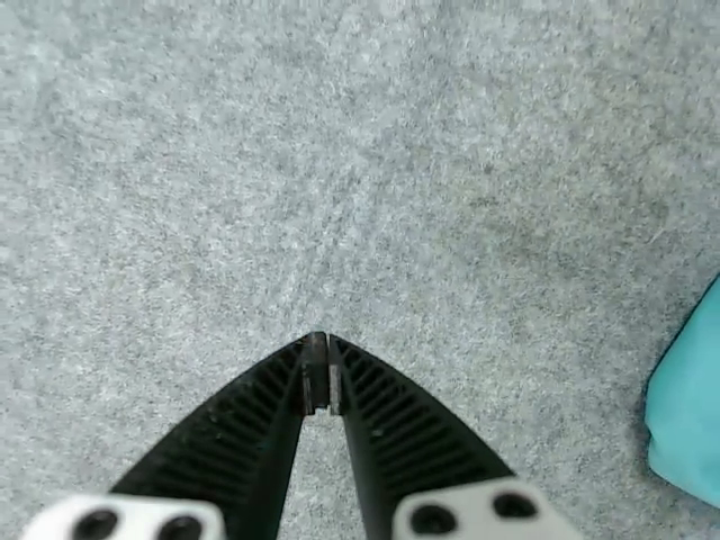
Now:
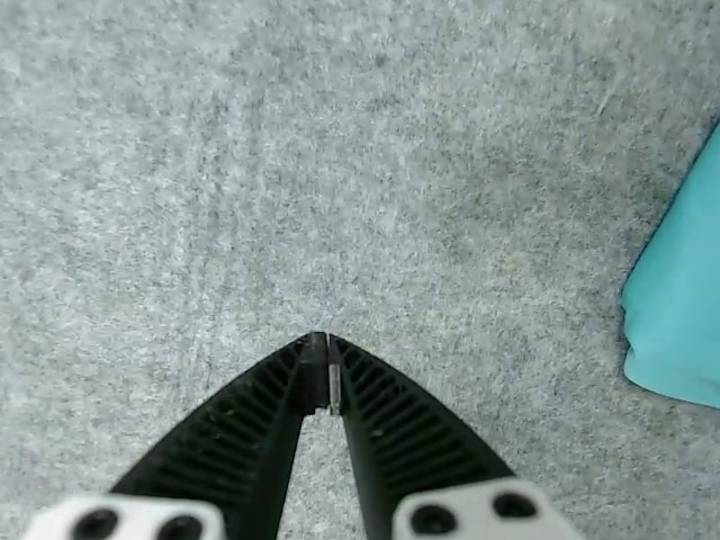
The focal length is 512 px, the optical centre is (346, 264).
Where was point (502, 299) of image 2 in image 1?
[548, 380]
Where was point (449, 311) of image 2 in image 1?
[503, 382]
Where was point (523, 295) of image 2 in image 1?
[567, 379]
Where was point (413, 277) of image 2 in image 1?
[478, 347]
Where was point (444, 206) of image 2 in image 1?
[516, 293]
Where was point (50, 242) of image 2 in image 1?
[181, 261]
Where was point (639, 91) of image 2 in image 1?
[683, 232]
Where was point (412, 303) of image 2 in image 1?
[473, 369]
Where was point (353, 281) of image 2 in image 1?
[428, 342]
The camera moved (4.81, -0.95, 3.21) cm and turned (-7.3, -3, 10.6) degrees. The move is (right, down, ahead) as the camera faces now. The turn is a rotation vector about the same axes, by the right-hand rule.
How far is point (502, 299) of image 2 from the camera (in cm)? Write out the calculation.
Same point in image 1: (548, 380)
Lens distortion: small
Without the rotation = (548, 380) rotated by (7.3, 3, -10.6) degrees = (588, 274)
Disparity in x = 588 - 502 = 86 px
Pixels from centre = 588 - 346 = 242 px
Depth = (focal length * move right - pixels from centre * move ahead) / disparity = (512 * 4.81 - 242 * 3.21) / 86 = (2462.72 - 776.82) / 86 = 1685.9 / 86 = 19.6 cm
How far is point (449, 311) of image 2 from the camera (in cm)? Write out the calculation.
Same point in image 1: (503, 382)
Lens distortion: small
Without the rotation = (503, 382) rotated by (7.3, 3, -10.6) degrees = (543, 284)
Disparity in x = 543 - 449 = 94 px
Pixels from centre = 543 - 346 = 197 px
Depth = (focal length * move right - pixels from centre * move ahead) / disparity = (512 * 4.81 - 197 * 3.21) / 94 = (2462.72 - 632.37) / 94 = 1830.35 / 94 = 19.5 cm
